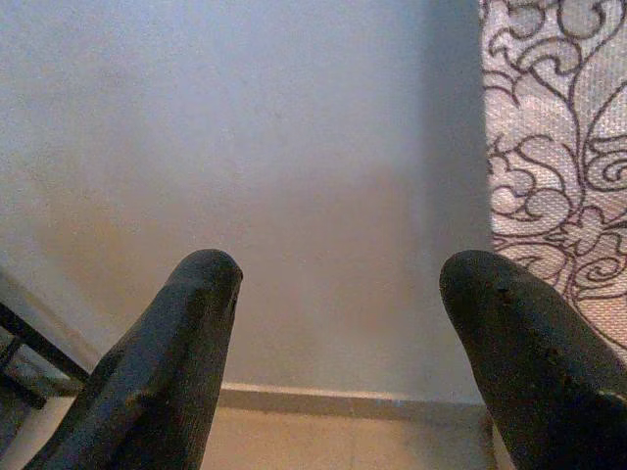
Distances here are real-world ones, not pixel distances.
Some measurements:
point-to-point distance pixel <590, 114>–pixel <558, 346>:
10.2 centimetres
depth of pixel <427, 26>:
26.0 centimetres
lens-to-pixel <186, 114> distance:
34.0 centimetres
